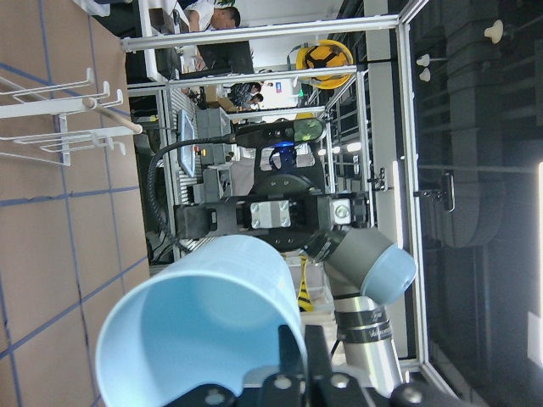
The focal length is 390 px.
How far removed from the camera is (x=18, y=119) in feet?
2.329

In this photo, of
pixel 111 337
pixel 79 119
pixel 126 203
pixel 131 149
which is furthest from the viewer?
pixel 131 149

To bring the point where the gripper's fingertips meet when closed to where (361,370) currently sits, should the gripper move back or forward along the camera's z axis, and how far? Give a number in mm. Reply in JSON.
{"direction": "back", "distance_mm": 39}

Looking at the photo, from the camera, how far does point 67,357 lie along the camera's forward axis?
80.1 cm

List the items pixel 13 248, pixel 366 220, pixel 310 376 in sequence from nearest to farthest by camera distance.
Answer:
pixel 310 376 < pixel 366 220 < pixel 13 248

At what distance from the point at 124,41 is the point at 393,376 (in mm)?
1234

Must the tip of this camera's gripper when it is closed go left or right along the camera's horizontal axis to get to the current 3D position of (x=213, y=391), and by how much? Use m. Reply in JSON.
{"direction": "left", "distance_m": 0.029}

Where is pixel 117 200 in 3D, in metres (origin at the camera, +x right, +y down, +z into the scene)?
(-0.451, -0.007, 1.123)

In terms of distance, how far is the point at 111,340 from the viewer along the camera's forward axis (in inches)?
5.69

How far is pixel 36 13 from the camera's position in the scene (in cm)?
78.9

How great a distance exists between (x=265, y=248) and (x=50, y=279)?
0.735 metres

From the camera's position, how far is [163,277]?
0.453 ft

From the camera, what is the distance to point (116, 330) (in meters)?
0.147

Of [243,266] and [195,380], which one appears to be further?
[195,380]

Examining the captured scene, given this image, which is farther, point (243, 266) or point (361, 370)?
point (243, 266)

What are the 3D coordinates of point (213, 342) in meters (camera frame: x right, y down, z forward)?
(-0.031, 0.070, 0.196)

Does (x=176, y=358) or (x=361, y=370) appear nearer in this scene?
(x=361, y=370)

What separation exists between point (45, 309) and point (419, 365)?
1.334 m

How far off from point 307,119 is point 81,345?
0.773 m

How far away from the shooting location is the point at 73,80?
36.31 inches

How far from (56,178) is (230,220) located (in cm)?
66.6

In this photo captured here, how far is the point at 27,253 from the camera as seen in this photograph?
0.705 metres

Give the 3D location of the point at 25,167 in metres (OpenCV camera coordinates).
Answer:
(-0.458, -0.066, 0.720)

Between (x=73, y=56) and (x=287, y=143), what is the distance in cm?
80.1

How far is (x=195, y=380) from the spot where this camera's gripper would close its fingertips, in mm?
55

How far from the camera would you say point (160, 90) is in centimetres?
183.7

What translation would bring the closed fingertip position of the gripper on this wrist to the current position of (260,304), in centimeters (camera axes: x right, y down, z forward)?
(-2.0, -0.4, 4.9)
